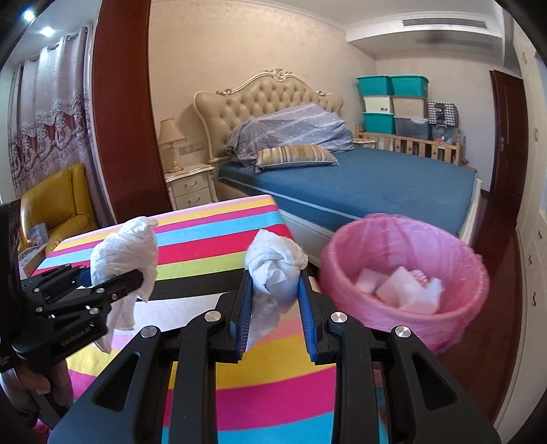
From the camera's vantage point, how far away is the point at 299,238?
1171 millimetres

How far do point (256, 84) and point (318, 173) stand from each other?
59.23 inches

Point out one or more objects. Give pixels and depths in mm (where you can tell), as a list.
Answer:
- yellow armchair (58, 205)
- nightstand (190, 186): 1667 mm
- rainbow-striped cloth (212, 232): 407 mm
- pink-lined trash bin (403, 273)
- blue mattress (375, 184): 955 mm

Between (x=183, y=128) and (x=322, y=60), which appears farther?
(x=322, y=60)

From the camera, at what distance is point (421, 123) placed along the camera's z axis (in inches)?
85.14

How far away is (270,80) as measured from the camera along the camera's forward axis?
1975 mm

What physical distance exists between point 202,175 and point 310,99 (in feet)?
5.581

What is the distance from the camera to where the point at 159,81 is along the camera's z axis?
1439mm

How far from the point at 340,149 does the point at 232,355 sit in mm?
2209

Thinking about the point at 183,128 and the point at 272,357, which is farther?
the point at 183,128

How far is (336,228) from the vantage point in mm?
920

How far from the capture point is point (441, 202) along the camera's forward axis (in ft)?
2.346

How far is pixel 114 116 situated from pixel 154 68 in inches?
56.04

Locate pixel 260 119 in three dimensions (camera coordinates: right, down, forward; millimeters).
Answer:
(-129, -947, 1689)

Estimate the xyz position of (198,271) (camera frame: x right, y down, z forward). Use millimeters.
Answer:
(-117, 68, 300)

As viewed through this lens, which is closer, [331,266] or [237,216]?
[331,266]

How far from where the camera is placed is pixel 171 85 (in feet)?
4.990

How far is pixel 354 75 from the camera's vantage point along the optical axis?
2.708 metres
